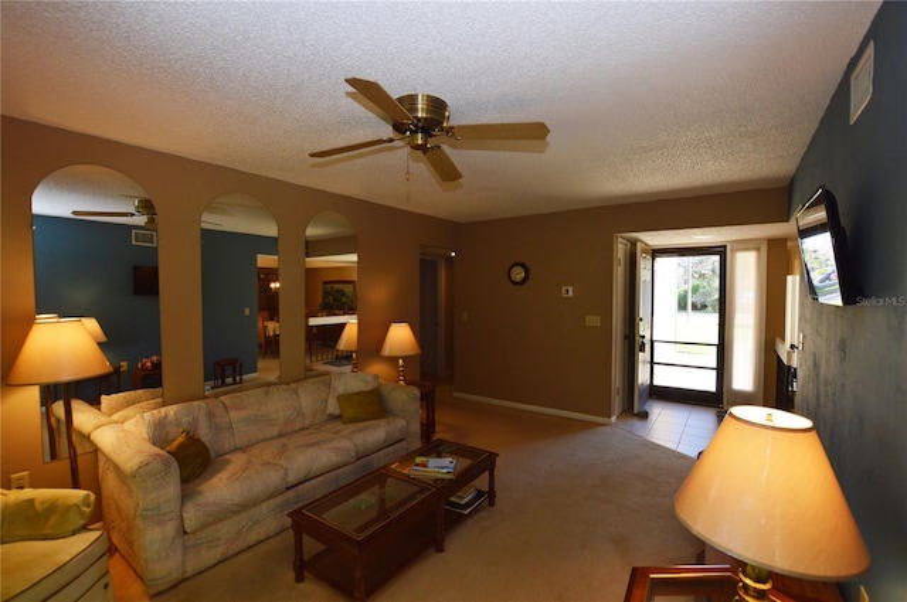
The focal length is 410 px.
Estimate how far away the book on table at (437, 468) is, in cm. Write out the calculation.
Endpoints: (411, 466), (456, 467)
Physical size ≈ 29.2 cm
Size in the image = √((456 − 411)² + (467 − 466)²) = 45 px
Distance = focal length × physical size ÷ size in the image = 410 × 29.2 ÷ 45 = 266.0 cm
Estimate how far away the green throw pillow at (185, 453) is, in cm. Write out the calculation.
Endpoints: (179, 434), (200, 476)
Physical size ≈ 27.6 cm
Size in the image = √((200 − 179)² + (476 − 434)²) = 47 px
Distance = focal length × physical size ÷ size in the image = 410 × 27.6 ÷ 47 = 240.8 cm
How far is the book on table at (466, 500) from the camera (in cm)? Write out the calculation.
Endpoints: (451, 511), (486, 490)
Physical size ≈ 27.5 cm
Size in the image = √((486 − 451)² + (511 − 490)²) = 41 px
Distance = focal length × physical size ÷ size in the image = 410 × 27.5 ÷ 41 = 275.0 cm
